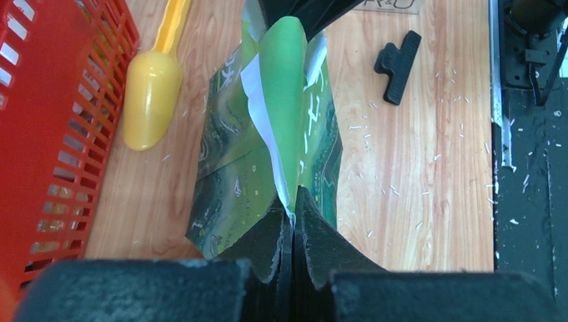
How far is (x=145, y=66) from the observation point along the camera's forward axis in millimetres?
408

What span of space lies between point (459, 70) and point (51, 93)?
44.2 centimetres

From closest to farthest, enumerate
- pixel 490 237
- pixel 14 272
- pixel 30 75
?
1. pixel 30 75
2. pixel 14 272
3. pixel 490 237

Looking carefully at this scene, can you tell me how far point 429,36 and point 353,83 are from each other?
0.124 m

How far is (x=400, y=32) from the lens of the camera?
46.1cm

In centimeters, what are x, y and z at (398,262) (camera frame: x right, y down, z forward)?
(12.6, 11.2, 39.7)

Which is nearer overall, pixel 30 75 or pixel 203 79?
pixel 30 75

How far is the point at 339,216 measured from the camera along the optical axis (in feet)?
1.339

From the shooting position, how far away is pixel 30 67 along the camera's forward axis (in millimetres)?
254

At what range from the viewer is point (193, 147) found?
42.8cm

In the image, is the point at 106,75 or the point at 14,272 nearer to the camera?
the point at 14,272

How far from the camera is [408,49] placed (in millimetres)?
444

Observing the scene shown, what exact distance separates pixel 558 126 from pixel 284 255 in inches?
18.98

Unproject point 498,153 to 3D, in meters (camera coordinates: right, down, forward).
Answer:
(0.258, -0.008, 0.422)

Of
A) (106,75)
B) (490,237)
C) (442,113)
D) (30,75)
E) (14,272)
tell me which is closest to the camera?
(30,75)

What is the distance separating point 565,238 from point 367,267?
17.43 inches

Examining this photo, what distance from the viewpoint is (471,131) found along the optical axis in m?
0.430

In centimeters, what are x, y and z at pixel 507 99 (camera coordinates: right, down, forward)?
(28.0, -7.7, 43.8)

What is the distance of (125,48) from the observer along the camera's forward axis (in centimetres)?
40.9

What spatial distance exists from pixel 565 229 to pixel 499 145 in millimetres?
117

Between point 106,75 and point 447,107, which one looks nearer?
point 106,75

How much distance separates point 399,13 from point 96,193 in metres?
0.429

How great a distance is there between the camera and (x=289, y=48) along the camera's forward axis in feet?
0.438
